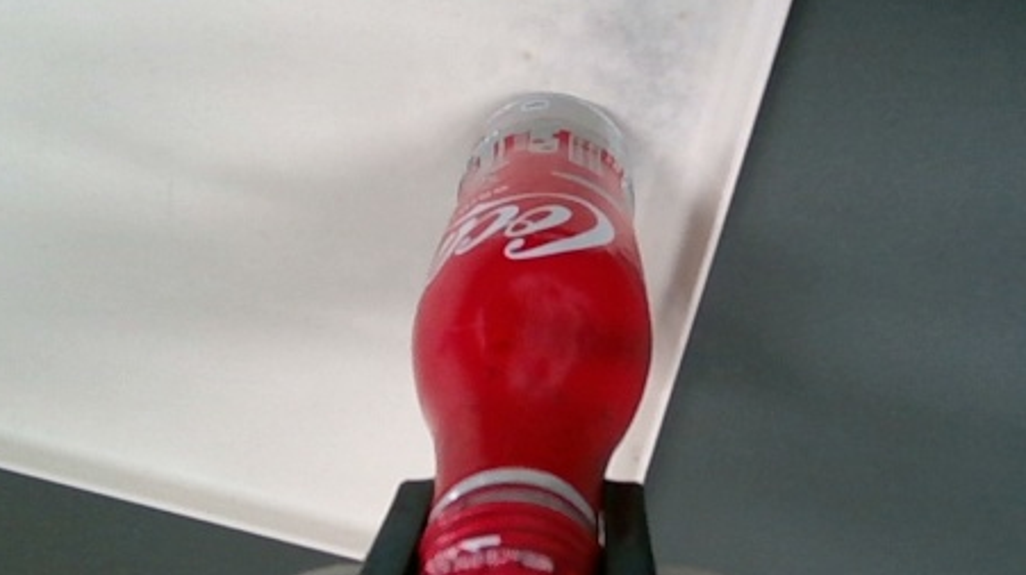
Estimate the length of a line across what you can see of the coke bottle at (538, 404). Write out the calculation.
Physical size ≈ 3.9 cm
Edges: (419, 404), (640, 404)
Size in the image = 640 - 419 = 221 px
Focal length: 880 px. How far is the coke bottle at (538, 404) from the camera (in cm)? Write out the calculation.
Depth = focal length * physical size / size in the image = 880 * 3.9 / 221 = 15.5 cm
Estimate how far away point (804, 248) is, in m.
0.298
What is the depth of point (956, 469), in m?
0.316
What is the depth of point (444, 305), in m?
0.156
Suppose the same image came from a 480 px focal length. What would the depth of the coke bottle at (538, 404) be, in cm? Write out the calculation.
Depth = focal length * physical size / size in the image = 480 * 3.9 / 221 = 8.5 cm
